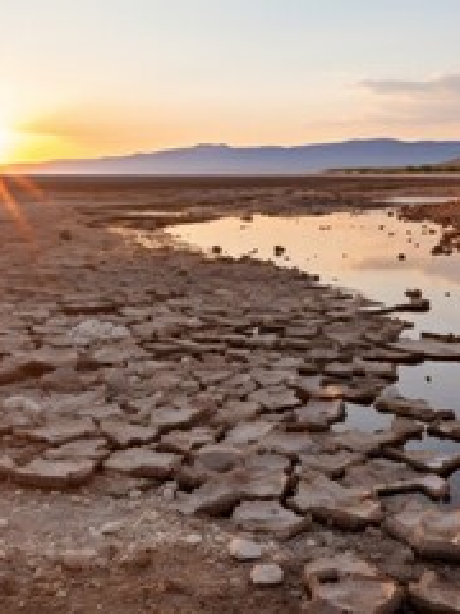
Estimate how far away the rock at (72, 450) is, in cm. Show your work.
Opposite edges: (44, 451), (110, 452)
Real span ≈ 33.9 cm
Span in the image = √((110 - 44)² + (452 - 451)²) = 66 px
Focal length ≈ 830 px
Depth = focal length · real span / span in the image = 830 · 33.9 / 66 = 426.3 cm
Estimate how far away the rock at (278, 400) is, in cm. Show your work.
Opposite edges: (248, 400), (299, 395)
Real span ≈ 32.4 cm
Span in the image = √((299 - 248)² + (400 - 395)²) = 51 px
Depth = focal length · real span / span in the image = 830 · 32.4 / 51 = 527.3 cm
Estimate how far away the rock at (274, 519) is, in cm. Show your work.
Opposite edges: (232, 511), (308, 526)
Real span ≈ 33.3 cm
Span in the image = √((308 - 232)² + (526 - 511)²) = 77 px
Depth = focal length · real span / span in the image = 830 · 33.3 / 77 = 358.9 cm
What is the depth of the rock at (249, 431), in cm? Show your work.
Opposite edges: (225, 434), (273, 430)
Real span ≈ 26.9 cm
Span in the image = √((273 - 225)² + (434 - 430)²) = 48 px
Depth = focal length · real span / span in the image = 830 · 26.9 / 48 = 465.1 cm
